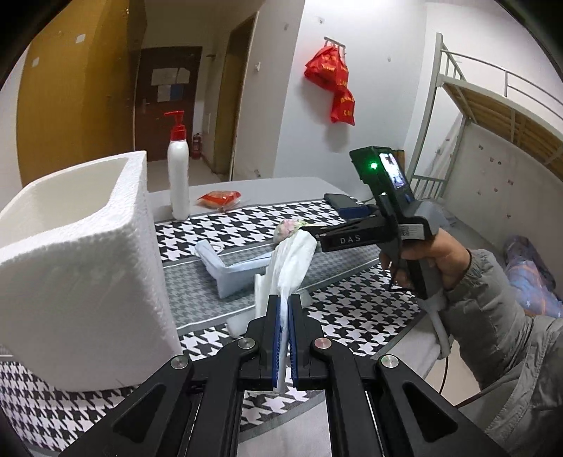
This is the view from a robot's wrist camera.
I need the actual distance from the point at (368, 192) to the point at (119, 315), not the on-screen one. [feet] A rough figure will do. 8 ft
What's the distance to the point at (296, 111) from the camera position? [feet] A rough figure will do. 4 ft
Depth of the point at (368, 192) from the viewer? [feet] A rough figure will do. 7 ft
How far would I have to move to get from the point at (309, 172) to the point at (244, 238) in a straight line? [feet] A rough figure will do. 5 ft
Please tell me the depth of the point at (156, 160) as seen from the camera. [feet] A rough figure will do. 10 ft
